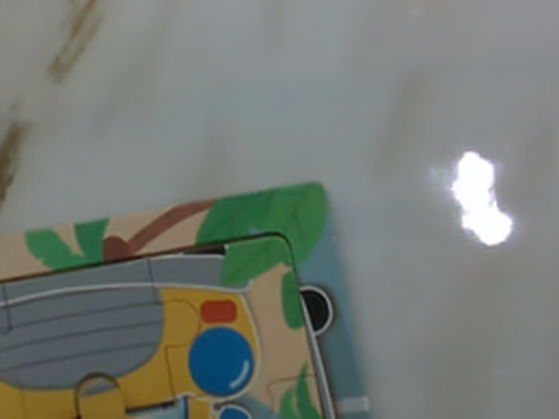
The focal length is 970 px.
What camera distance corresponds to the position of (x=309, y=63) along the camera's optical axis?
0.928ft

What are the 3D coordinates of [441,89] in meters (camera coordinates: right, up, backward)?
(0.046, 0.034, -0.290)

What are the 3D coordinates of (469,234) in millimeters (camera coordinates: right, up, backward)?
(53, -7, -290)

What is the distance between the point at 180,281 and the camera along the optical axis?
10.65 inches

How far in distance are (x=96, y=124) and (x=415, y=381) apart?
0.378 feet

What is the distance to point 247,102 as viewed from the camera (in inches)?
11.00

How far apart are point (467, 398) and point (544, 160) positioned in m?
0.071

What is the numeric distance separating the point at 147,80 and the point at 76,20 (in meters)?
0.027

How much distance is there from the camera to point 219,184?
0.909ft

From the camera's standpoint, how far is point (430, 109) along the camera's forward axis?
0.289 metres

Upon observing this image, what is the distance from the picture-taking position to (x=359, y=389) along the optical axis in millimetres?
279

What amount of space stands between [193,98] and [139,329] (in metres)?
0.067

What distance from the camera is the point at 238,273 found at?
27.4 centimetres

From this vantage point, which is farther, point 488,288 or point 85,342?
point 488,288

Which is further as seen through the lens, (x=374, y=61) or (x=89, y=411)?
(x=374, y=61)

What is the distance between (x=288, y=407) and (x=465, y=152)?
0.088 meters

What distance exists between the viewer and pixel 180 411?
0.884ft

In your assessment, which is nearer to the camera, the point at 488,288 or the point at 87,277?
the point at 87,277

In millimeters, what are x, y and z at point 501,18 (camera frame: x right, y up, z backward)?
(63, 55, -293)

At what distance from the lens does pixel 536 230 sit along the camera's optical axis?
29.3 cm

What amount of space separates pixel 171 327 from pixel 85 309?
24 mm
